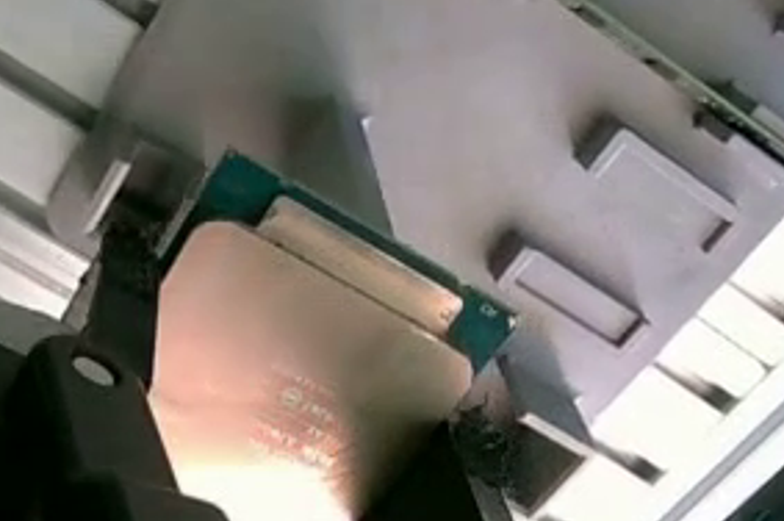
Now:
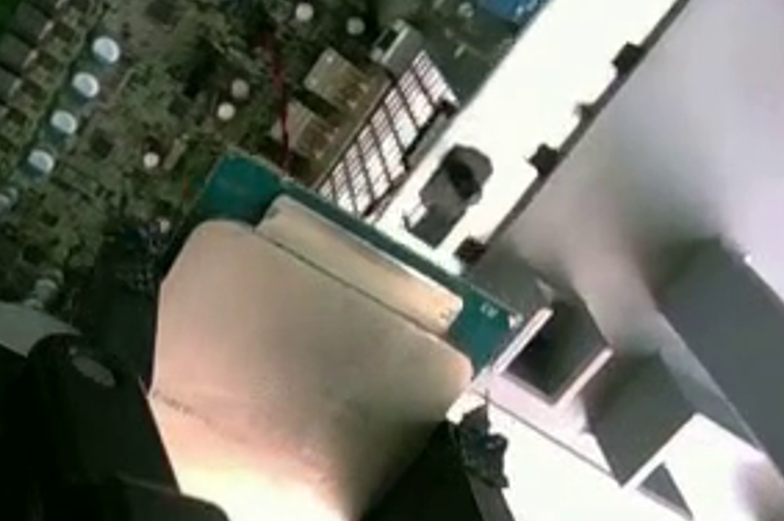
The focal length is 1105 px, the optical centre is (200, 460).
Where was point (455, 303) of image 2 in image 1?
moved
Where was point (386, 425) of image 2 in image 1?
moved
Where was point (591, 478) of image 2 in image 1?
hidden
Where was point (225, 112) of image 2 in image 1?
out of view
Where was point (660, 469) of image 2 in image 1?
hidden
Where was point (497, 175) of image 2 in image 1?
out of view
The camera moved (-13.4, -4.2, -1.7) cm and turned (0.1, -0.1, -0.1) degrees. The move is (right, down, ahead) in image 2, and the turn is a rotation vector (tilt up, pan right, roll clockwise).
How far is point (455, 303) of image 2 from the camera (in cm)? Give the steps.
Same point in image 1: it moved, so can't triangulate
Depth by eye ≈ 14.0 cm
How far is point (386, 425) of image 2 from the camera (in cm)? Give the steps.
Same point in image 1: it moved, so can't triangulate
Depth by eye ≈ 15.1 cm
